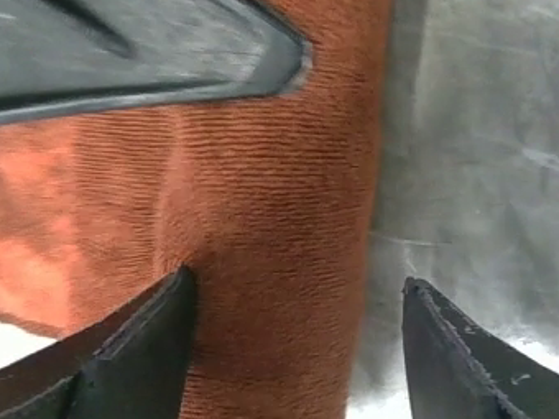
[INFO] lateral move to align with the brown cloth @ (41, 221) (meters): 0.090 left
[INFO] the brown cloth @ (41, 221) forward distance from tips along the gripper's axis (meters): 0.053
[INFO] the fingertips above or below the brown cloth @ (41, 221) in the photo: below
